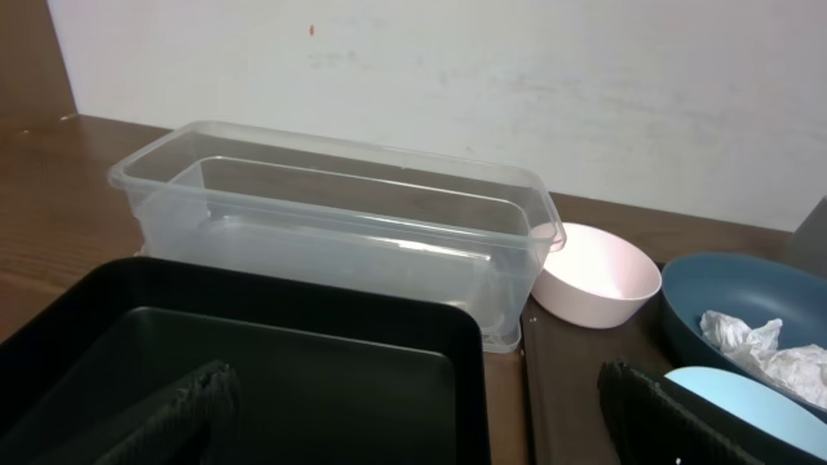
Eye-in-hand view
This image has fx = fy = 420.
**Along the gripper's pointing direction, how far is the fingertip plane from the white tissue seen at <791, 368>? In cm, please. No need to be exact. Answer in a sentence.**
The gripper's remaining advance to be level with the white tissue seen at <791, 368> is 15 cm.

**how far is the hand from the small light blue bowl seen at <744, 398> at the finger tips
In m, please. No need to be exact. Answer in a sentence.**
The distance separating the small light blue bowl seen at <744, 398> from the fingertips is 0.29 m.

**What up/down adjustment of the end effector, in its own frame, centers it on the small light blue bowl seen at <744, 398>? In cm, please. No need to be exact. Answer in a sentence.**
The gripper's vertical error to the small light blue bowl seen at <744, 398>, expressed in its own frame, is 15 cm down.

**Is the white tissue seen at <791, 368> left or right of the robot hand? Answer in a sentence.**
Compared with the jaws, the white tissue seen at <791, 368> is off to the right.

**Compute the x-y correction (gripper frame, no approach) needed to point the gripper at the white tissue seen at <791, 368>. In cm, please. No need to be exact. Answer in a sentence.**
To center the white tissue seen at <791, 368> on the tool axis, the gripper moves 26 cm right and 14 cm down.

